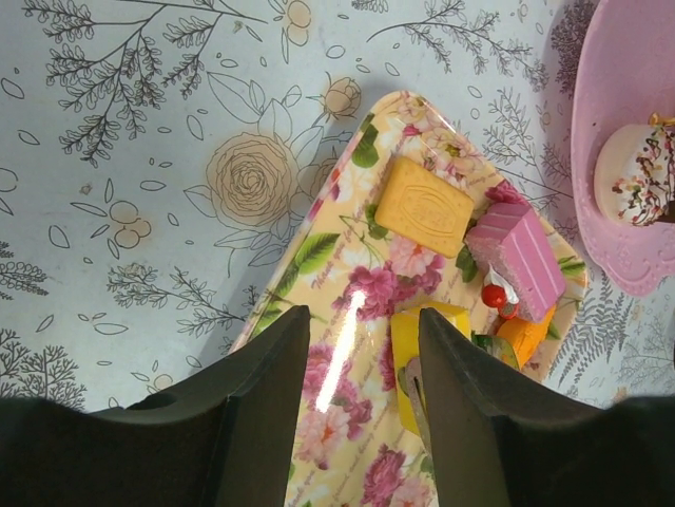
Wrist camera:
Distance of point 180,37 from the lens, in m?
0.172 m.
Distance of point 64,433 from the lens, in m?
0.038 m.
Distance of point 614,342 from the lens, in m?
0.369 m.
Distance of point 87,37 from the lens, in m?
0.159 m.
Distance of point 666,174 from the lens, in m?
0.289 m.
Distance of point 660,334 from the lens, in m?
0.408 m.
